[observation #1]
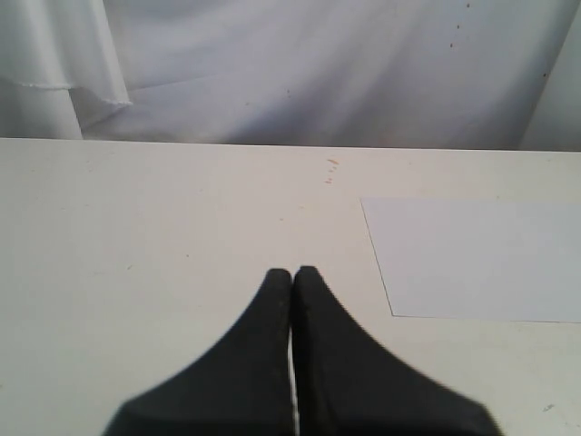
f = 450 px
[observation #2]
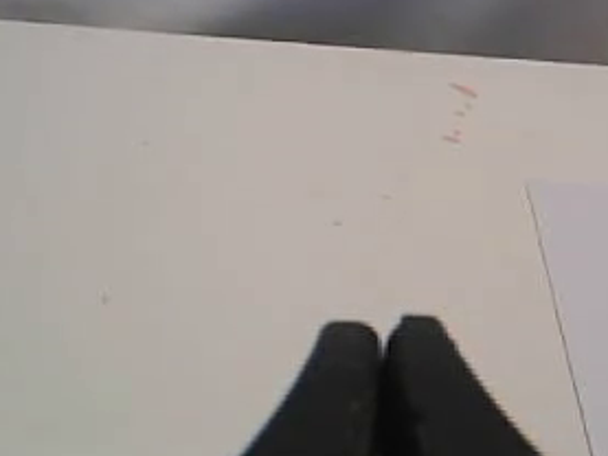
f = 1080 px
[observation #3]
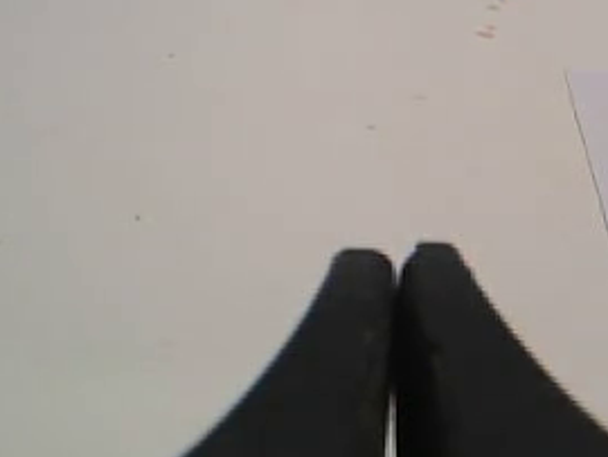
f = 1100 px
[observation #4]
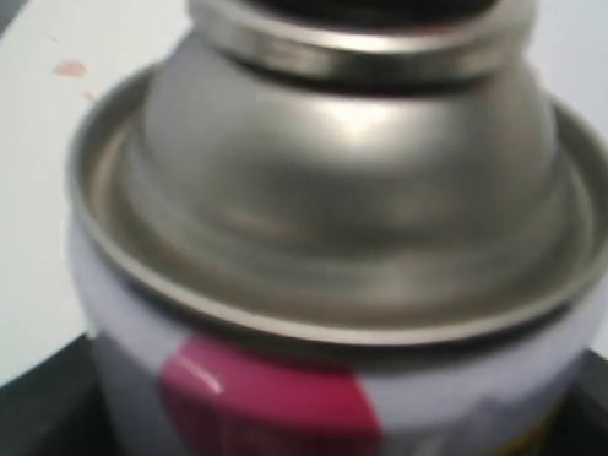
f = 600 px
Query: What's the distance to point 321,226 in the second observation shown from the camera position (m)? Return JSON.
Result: {"result_m": 0.510}
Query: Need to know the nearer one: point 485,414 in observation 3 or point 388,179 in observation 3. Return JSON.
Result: {"result": "point 485,414 in observation 3"}
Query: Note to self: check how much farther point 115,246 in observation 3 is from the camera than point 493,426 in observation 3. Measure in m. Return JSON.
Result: {"result_m": 0.361}
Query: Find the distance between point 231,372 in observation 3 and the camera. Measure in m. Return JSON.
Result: {"result_m": 0.392}
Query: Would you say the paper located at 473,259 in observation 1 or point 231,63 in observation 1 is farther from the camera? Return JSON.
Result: {"result": "point 231,63 in observation 1"}
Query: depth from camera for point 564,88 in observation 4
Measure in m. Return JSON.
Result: {"result_m": 0.205}
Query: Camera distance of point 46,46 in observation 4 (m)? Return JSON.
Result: {"result_m": 0.333}
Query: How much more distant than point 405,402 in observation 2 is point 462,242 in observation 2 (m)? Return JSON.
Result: {"result_m": 0.396}
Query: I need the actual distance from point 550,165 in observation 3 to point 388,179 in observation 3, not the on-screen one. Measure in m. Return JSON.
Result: {"result_m": 0.072}
